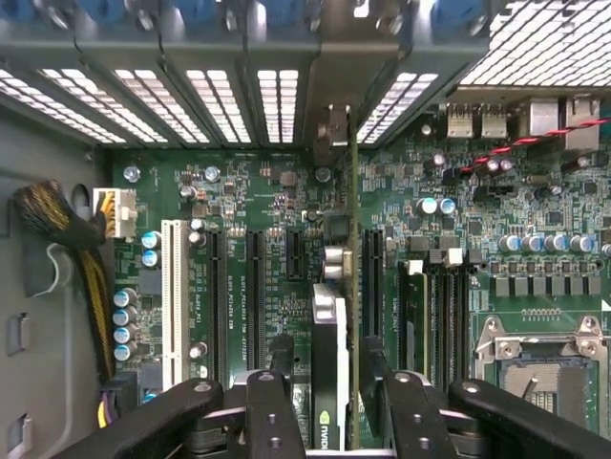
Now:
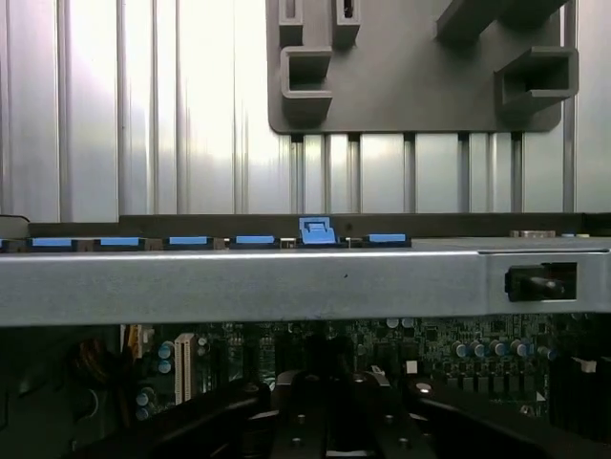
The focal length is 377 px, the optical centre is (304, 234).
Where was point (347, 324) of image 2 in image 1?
[372, 213]
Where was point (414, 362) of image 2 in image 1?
[458, 250]
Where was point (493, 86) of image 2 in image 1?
out of view
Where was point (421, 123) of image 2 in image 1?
out of view
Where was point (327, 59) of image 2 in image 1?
out of view
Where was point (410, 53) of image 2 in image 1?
out of view
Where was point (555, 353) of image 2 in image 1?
out of view
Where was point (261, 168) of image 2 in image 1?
hidden
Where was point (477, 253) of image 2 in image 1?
moved
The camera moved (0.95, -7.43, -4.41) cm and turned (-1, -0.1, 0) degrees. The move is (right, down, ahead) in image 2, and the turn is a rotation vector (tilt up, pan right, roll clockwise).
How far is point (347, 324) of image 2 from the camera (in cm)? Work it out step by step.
In image 1: (372, 213)
Lens distortion: small
Without the rotation = (372, 213) rotated by (1, 0.1, 0) degrees = (373, 206)
Disparity in y = 206 - 324 = -118 px
Pixels from centre = 206 - 234 = -28 px
Depth = (focal length × move down - pixels from centre × move ahead) / disparity = (377 × (-7.43) - (-28) × (-4.41)) / (-118) = (-2801.11 - 123.48) / (-118) = -2924.59 / (-118) = 24.8 cm
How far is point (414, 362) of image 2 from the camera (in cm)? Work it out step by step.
In image 1: (458, 250)
Lens distortion: small
Without the rotation = (458, 250) rotated by (1, 0.1, 0) degrees = (459, 243)
Disparity in y = 243 - 362 = -119 px
Pixels from centre = 243 - 234 = 9 px
Depth = (focal length × move down - pixels from centre × move ahead) / disparity = (377 × (-7.43) - 9 × (-4.41)) / (-119) = (-2801.11 - (-39.69)) / (-119) = -2761.42 / (-119) = 23.2 cm
